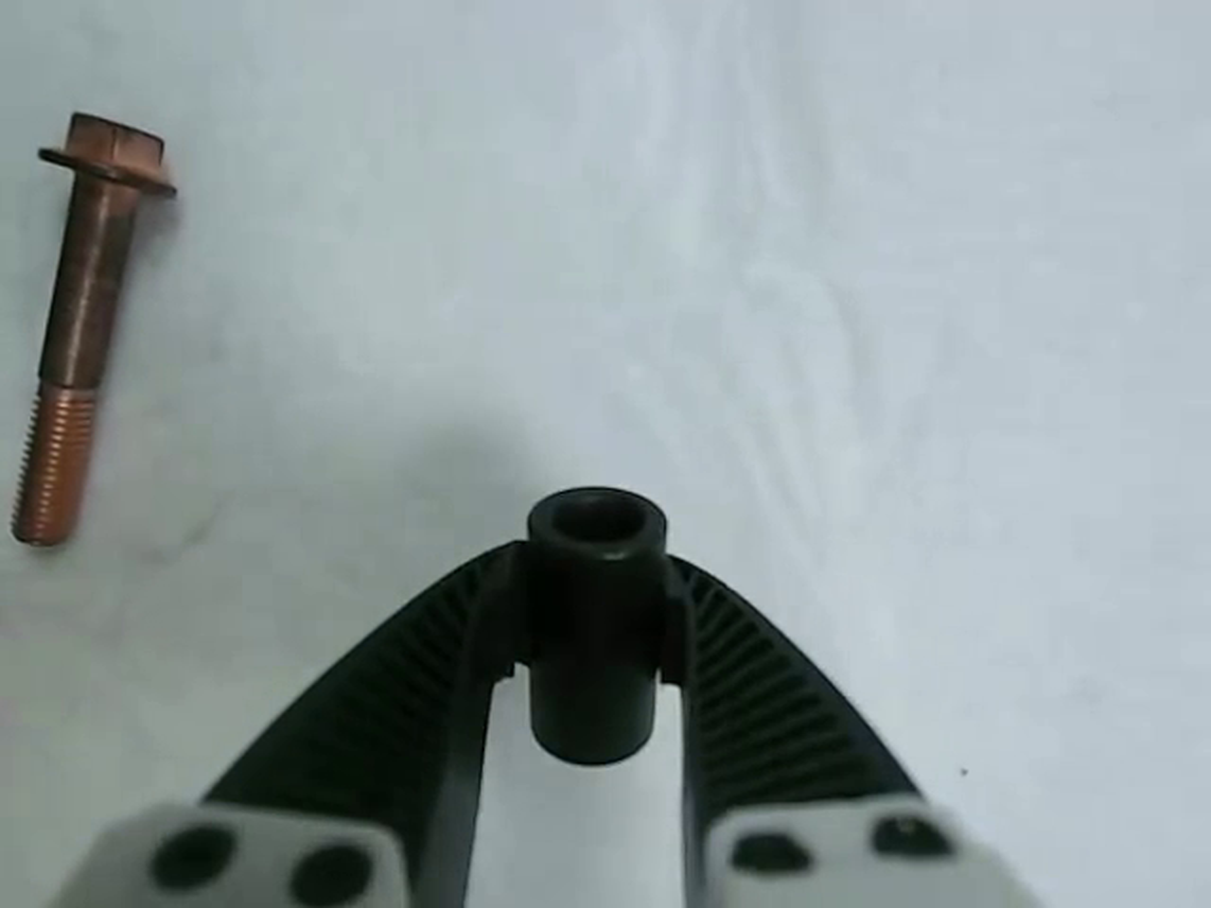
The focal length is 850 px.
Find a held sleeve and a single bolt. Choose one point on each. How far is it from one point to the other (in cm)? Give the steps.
Held sleeve: at (598, 655), depth ≈ 12.1 cm
Single bolt: at (84, 320), depth ≈ 14.3 cm
Gap in the image plane ≈ 10.0 cm
Depth gap = 14.3 - 12.1 = 2.2 cm
Distance = sqrt(gap in the image plane^2 + depth gap^2) = sqrt(10.0^2 + 2.2^2) = 10.2 cm
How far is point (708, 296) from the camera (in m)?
0.150
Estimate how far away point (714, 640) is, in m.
0.110
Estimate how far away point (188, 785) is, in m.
0.157
